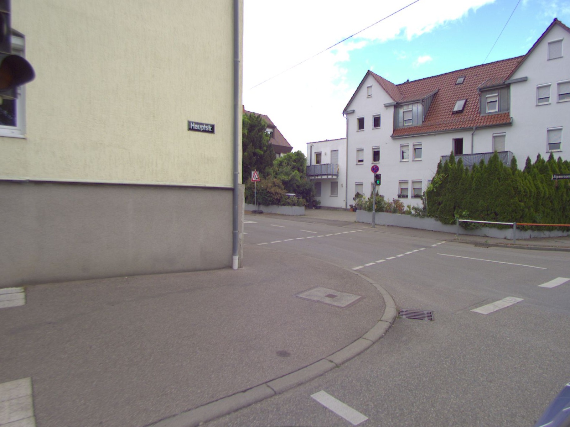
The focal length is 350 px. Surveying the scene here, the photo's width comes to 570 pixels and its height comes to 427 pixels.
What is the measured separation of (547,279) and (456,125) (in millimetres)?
20913

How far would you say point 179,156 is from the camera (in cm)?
658

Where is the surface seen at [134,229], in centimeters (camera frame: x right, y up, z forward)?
(-258, -26, 614)

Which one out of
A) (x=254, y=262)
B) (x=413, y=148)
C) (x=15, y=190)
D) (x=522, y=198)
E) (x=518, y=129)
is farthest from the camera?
(x=413, y=148)

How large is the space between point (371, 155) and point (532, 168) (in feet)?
50.5

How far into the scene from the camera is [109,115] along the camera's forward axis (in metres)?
5.90

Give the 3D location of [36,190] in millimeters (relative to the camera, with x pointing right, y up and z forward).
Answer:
(-3685, 326, 5344)

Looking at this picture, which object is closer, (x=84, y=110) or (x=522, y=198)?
(x=84, y=110)

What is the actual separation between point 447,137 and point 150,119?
25320 mm

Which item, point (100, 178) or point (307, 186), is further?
point (307, 186)

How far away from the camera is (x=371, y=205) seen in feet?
64.4

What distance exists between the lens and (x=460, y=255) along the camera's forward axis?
1058 cm

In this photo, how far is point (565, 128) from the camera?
21604 mm

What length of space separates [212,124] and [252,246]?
452 centimetres

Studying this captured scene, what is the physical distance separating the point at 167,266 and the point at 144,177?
158 centimetres

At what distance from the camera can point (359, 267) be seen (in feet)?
27.8

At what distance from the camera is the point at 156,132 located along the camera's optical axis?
6330 millimetres

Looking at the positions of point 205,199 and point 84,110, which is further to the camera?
point 205,199

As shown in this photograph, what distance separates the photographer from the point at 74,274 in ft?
18.6

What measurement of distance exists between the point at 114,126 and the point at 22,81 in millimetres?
3596

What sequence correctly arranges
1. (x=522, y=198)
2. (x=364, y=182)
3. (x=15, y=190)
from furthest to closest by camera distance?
(x=364, y=182) → (x=522, y=198) → (x=15, y=190)

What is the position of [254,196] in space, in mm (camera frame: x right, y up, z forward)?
(-2171, 1159, 25771)

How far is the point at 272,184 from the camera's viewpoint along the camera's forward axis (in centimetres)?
2465
